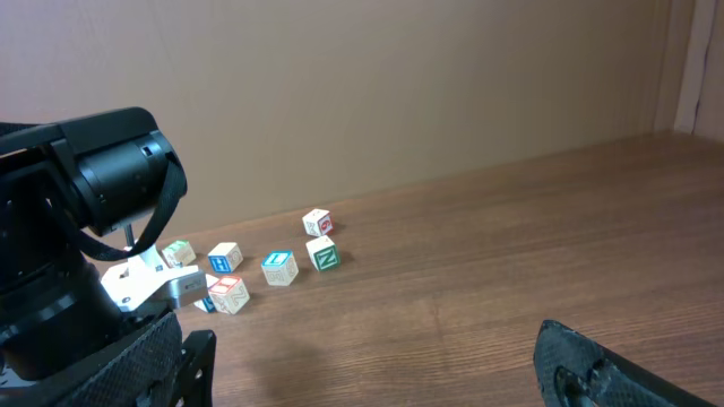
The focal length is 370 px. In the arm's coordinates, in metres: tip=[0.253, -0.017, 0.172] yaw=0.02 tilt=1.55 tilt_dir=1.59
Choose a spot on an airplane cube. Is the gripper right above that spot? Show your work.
Airplane cube: at (279, 269)
Going straight down, the gripper lands: below the picture
Error right in the picture ≈ -0.131 m
Error up in the picture ≈ 0.288 m
Picture right, in the arm's axes = (cos(yaw), sin(yaw)) = (cos(0.02), sin(0.02)) = (1.000, 0.020)
Picture up, in the arm's axes = (-sin(yaw), cos(yaw)) = (-0.020, 1.000)
Move = error right × picture right + error up × picture up = -0.131 × (1.000, 0.020) + 0.288 × (-0.020, 1.000) = (-0.137, 0.285) m
Target = tip + move = (0.253, -0.017) + (-0.137, 0.285) = (0.116, 0.268) m
Distance to move = √((-0.137)² + 0.285²) = 0.316 m
Lined up (within 0.02 m)? 0.316 ≥ 0.02, so no
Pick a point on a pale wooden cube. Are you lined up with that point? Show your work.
Pale wooden cube: at (227, 292)
Going straight down, the gripper lands: below the picture
Error right in the picture ≈ -0.184 m
Error up in the picture ≈ 0.255 m
Picture right, in the arm's axes = (cos(yaw), sin(yaw)) = (cos(0.02), sin(0.02)) = (1.000, 0.020)
Picture up, in the arm's axes = (-sin(yaw), cos(yaw)) = (-0.020, 1.000)
Move = error right × picture right + error up × picture up = -0.184 × (1.000, 0.020) + 0.255 × (-0.020, 1.000) = (-0.189, 0.251) m
Target = tip + move = (0.253, -0.017) + (-0.189, 0.251) = (0.064, 0.234) m
Distance to move = √((-0.189)² + 0.251²) = 0.314 m
Lined up (within 0.02 m)? 0.314 ≥ 0.02, so no
